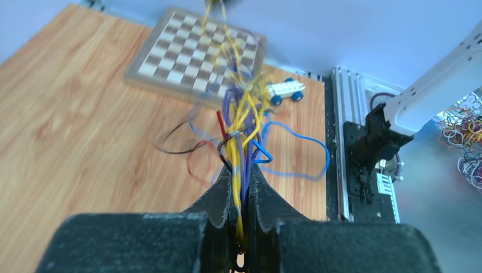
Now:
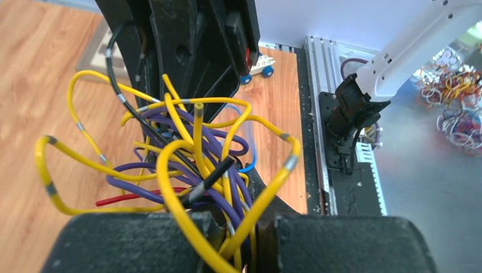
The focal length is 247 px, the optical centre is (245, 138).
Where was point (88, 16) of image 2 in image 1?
[138, 29]
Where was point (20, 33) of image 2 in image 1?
[79, 38]
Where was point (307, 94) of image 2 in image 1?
[331, 122]
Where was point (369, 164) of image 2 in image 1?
[389, 196]
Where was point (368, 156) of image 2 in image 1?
[388, 188]
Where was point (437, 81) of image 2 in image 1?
[460, 123]
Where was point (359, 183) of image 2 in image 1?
[378, 214]
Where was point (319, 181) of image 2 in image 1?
[339, 207]
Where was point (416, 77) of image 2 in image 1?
[439, 117]
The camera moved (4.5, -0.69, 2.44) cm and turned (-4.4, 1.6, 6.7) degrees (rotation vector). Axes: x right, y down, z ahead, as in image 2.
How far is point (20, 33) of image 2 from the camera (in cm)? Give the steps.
Same point in image 1: (79, 38)
Lens distortion: small
Without the rotation = (79, 38) rotated by (4.4, -1.6, -6.7) degrees = (51, 35)
Parallax in x = 51 − 20 = 31 px
Pixels from centre = 51 − 245 = -194 px
Depth = (focal length × move right − pixels from centre × move ahead) ÷ parallax = (247 × 4.5 − (-194) × 2.44) ÷ 31 = (1111.5 − (-473.36)) ÷ 31 = 1584.86 ÷ 31 = 51.1 cm
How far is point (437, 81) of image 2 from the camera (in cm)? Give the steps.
Same point in image 1: (460, 123)
Lens distortion: small
Without the rotation = (460, 123) rotated by (4.4, -1.6, -6.7) degrees = (446, 80)
Parallax in x = 446 − 437 = 9 px, too small to triangulate
Depth by eye ≈ 64.9 cm
